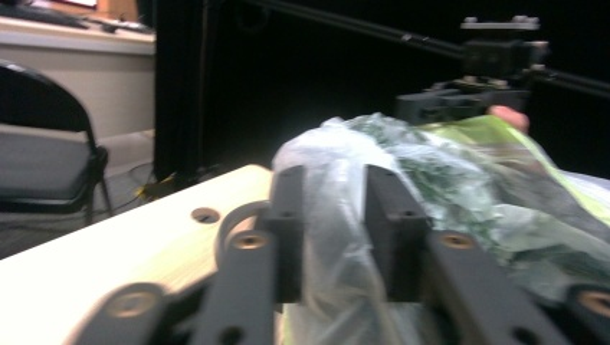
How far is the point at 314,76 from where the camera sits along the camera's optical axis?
1349 mm

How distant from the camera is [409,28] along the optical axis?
1.12 meters

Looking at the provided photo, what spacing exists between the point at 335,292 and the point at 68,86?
1.62m

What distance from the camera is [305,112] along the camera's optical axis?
141.2 centimetres

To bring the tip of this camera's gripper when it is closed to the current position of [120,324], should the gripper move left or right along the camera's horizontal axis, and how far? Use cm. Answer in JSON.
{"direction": "left", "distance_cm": 4.0}

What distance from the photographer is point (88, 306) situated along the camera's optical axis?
0.34 metres

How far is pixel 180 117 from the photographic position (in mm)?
1526

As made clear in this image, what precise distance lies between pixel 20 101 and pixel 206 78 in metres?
0.87

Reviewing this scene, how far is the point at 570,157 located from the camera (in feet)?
3.35

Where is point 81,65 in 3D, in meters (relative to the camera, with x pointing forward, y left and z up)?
(1.305, 0.947, 0.452)

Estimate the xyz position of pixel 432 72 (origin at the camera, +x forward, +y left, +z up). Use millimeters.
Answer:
(1126, -458, 362)

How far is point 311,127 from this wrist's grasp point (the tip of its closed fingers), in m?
1.32

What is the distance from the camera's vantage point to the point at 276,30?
1.38 m

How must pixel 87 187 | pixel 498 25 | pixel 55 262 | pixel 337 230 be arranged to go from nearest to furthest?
pixel 337 230, pixel 498 25, pixel 55 262, pixel 87 187

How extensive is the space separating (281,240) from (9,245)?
156.2cm

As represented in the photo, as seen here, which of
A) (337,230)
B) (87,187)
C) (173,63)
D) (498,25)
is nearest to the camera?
(337,230)

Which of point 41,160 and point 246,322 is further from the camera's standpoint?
point 41,160

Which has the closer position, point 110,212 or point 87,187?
point 87,187

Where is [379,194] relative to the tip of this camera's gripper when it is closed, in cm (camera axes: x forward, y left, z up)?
(-2.4, -1.1, 0.1)

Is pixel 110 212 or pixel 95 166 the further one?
pixel 110 212

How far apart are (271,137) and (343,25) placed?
0.61m

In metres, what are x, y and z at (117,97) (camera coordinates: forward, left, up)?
(1.500, 0.912, 0.365)

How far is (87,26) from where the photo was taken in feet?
4.54

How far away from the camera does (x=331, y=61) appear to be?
129.3cm

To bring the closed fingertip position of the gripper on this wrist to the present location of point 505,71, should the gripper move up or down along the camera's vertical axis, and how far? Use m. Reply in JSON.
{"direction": "up", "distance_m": 0.097}

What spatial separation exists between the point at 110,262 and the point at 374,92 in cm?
108.5

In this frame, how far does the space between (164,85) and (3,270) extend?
3.815 feet
